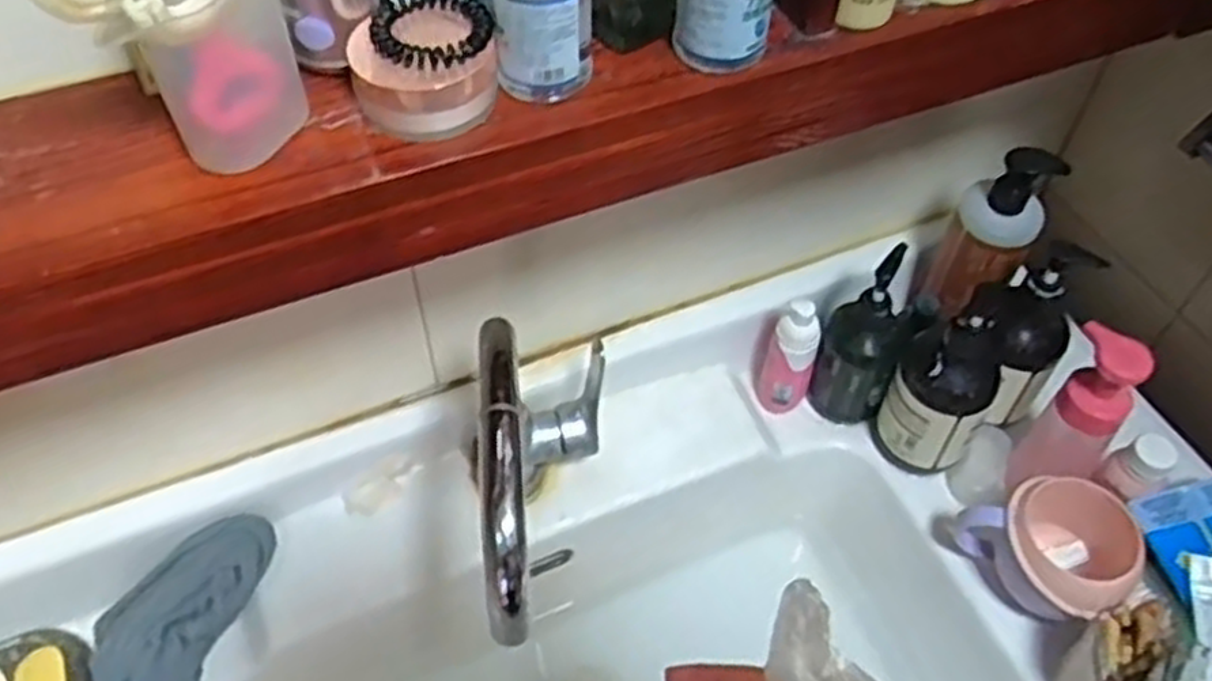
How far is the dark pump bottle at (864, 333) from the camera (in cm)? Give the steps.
Endpoints: (902, 242), (830, 422)
Real size ~ 15.6 cm
Apparent size = sqrt((902 - 830)**2 + (422 - 242)**2) = 194 px
Focal length ~ 960 px
Distance = focal length * real size / apparent size = 960 * 15.6 / 194 = 77.2 cm
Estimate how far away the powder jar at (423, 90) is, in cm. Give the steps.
Endpoints: (349, 73), (497, 73)
Real size ~ 6.7 cm
Apparent size = 497 - 349 = 148 px
Distance = focal length * real size / apparent size = 960 * 6.7 / 148 = 43.5 cm
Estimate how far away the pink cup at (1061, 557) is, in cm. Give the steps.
Endpoints: (956, 543), (1145, 543)
Real size ~ 13.7 cm
Apparent size = 1145 - 956 = 189 px
Distance = focal length * real size / apparent size = 960 * 13.7 / 189 = 69.6 cm
